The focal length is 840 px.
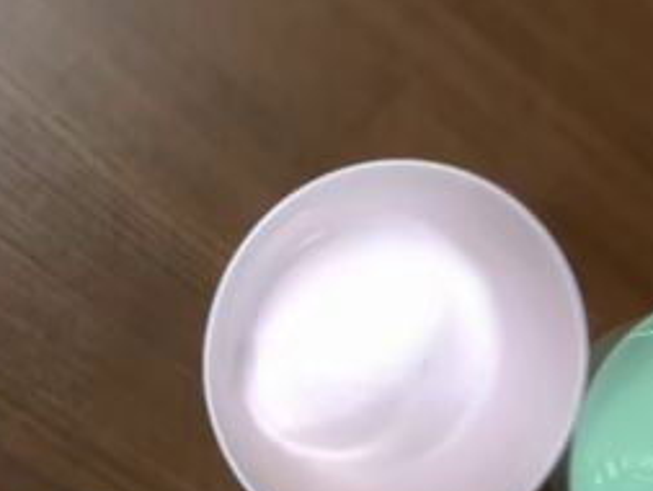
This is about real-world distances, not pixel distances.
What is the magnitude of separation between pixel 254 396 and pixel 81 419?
55 mm

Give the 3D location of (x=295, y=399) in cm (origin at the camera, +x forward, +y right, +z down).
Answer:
(29.1, -1.0, 5.3)

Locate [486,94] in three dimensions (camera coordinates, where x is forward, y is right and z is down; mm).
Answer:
(308, 60, -56)

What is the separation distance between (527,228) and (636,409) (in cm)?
10.3

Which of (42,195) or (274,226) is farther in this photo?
(42,195)

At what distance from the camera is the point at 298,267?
29.2 centimetres

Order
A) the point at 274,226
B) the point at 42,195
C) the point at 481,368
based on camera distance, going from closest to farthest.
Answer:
the point at 274,226
the point at 42,195
the point at 481,368

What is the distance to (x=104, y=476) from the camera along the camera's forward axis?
0.919ft

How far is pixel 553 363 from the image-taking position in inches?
10.63

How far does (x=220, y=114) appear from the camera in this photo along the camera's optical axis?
11.46 inches

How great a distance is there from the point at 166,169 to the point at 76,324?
2.28 inches

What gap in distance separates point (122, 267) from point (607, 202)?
0.180 metres

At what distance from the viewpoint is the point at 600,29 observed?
1.043ft

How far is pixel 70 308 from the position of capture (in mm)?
280

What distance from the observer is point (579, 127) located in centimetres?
31.5

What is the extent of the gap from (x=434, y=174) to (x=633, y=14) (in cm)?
12.9

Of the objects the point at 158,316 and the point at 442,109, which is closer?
the point at 158,316

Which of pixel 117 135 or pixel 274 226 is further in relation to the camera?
pixel 117 135

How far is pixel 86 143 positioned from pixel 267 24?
0.073m

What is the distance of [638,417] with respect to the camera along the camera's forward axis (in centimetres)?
31.3

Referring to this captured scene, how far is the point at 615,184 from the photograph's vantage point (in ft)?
1.038

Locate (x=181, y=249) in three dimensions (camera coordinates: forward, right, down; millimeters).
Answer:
(287, -47, 1)

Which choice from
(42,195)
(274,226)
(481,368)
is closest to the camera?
(274,226)
